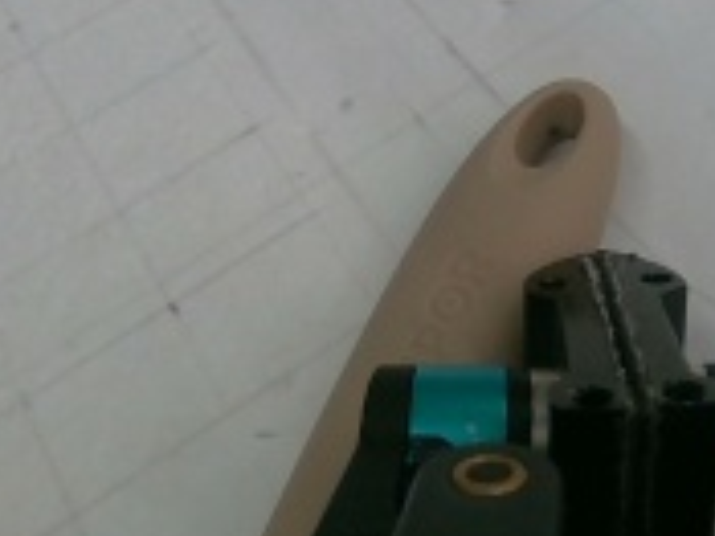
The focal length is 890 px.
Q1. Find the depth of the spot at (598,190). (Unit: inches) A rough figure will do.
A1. 4 in

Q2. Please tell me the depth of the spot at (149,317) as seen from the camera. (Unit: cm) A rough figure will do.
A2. 13 cm

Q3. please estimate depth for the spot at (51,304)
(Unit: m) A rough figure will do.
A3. 0.14 m

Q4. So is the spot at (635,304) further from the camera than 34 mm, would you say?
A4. yes

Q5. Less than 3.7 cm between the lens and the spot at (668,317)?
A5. no

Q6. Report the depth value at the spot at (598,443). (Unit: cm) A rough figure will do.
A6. 7 cm

